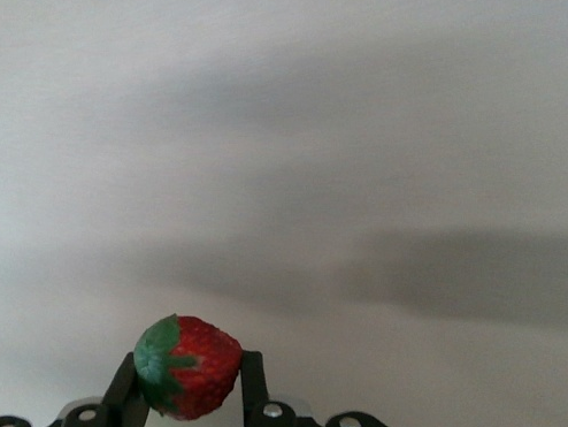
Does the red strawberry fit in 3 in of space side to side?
yes

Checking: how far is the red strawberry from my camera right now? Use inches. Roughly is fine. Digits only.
5

